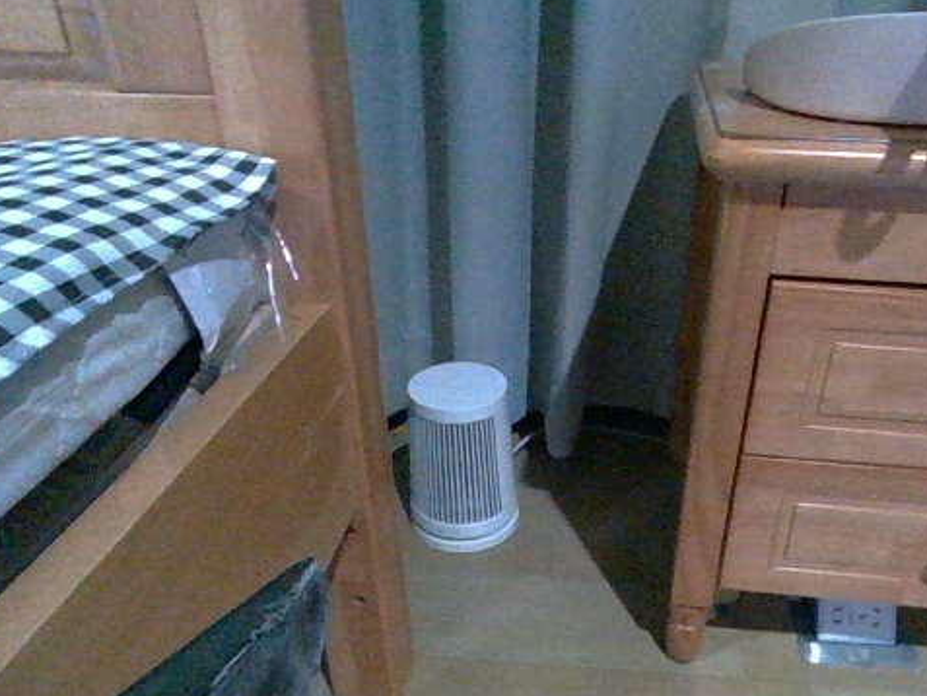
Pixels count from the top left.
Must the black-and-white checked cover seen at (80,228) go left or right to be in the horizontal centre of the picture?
Right
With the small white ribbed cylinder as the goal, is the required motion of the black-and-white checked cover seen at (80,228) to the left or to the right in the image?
Right
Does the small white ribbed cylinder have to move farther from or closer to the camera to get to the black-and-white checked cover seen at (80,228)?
Closer
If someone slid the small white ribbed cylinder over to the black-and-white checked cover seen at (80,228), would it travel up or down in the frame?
Up
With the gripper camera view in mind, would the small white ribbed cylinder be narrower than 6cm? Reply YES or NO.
NO
